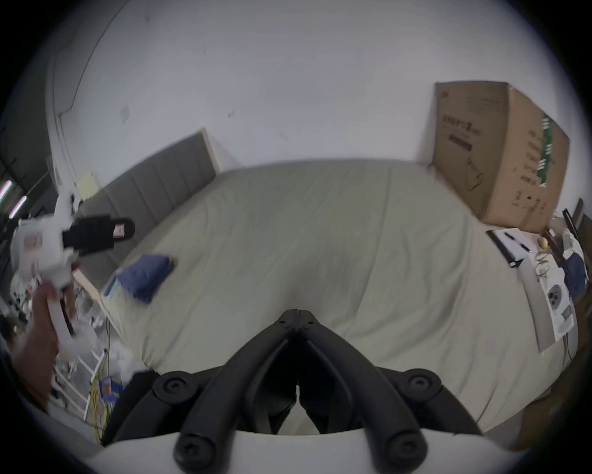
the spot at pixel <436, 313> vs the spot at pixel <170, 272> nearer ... the spot at pixel <436, 313>
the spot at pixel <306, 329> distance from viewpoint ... 0.08 meters
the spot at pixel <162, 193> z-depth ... 0.81 meters
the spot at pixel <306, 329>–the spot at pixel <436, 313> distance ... 0.34 meters
